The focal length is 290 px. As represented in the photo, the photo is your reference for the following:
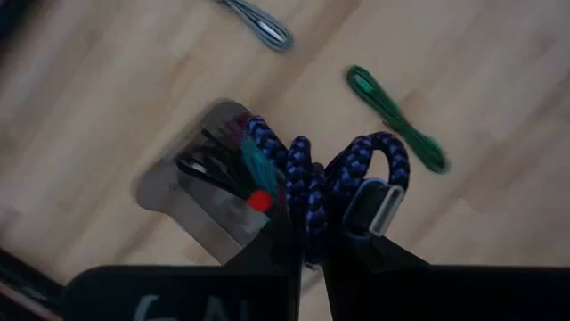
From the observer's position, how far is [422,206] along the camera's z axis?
0.365 meters

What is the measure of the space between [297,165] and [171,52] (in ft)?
1.001

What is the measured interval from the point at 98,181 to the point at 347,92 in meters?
0.321

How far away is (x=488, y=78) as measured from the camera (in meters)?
0.338

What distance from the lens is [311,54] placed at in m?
0.330

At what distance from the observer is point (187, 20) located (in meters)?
0.321

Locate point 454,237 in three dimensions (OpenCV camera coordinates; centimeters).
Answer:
(21.9, 9.7, 37.4)

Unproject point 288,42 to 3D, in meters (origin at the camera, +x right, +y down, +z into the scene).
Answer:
(0.001, -0.135, 0.321)

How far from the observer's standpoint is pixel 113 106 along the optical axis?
0.336 metres

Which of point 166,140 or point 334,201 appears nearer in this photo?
point 334,201

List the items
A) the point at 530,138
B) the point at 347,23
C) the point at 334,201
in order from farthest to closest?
the point at 530,138 > the point at 347,23 > the point at 334,201

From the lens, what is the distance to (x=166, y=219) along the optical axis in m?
0.362

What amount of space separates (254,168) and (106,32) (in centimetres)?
23.0

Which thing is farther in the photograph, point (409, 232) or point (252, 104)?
point (409, 232)

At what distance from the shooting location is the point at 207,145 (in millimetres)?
306

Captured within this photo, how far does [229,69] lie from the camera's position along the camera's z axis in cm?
33.1

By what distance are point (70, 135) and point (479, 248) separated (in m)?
0.534
